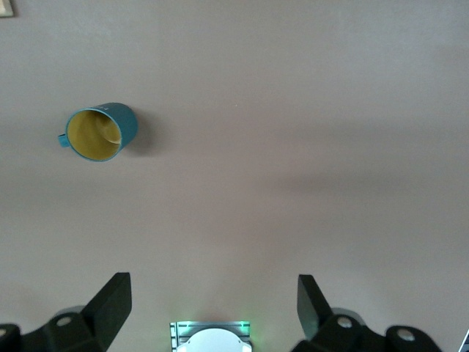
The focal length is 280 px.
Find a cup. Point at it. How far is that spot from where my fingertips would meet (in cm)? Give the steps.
Where the fingertips would meet: at (217, 280), depth ≈ 16.4 cm
Cup: at (98, 131), depth ≈ 51.1 cm
Forward = object depth − fingertip depth = 51.1 − 16.4 = 34.7 cm
Right of the fingertips ≈ -23.9 cm
Down from the fingertips ≈ -14.2 cm
Straight-line distance = √(forward² + right² + down²) = √(34.7² + (-23.9)² + (-14.2)²) = 44.5 cm
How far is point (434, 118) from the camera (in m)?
0.52
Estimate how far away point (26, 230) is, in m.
0.58
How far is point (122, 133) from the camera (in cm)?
44.1
